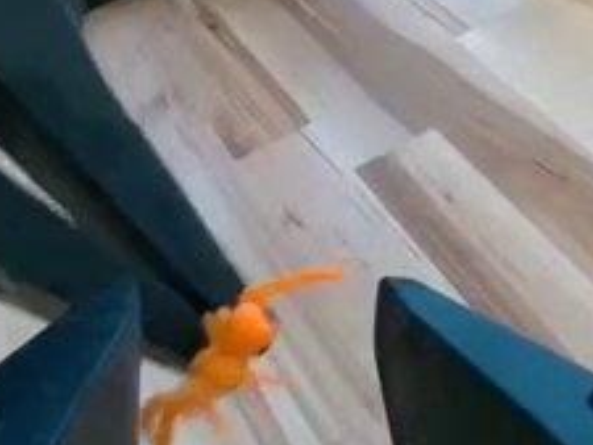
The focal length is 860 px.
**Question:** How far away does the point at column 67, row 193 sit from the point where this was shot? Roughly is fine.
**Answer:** 0.12 metres.

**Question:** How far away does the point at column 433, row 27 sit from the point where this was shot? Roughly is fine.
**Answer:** 0.46 metres.

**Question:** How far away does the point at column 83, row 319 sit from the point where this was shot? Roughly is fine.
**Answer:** 0.09 metres.

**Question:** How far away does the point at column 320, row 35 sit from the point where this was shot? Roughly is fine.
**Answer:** 0.48 metres.

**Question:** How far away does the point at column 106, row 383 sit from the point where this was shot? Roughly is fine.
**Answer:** 0.08 metres.

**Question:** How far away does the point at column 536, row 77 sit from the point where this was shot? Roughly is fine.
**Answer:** 0.43 metres.

